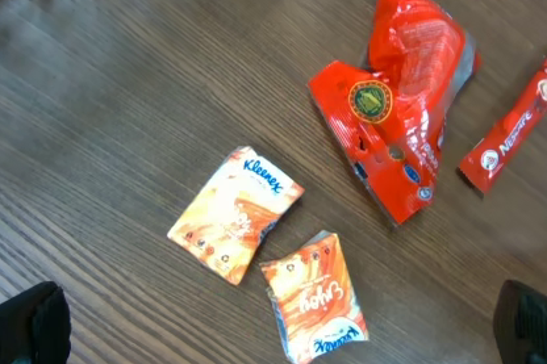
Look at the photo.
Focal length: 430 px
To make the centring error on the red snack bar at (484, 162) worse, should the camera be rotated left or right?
left
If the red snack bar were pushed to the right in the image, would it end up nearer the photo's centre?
no
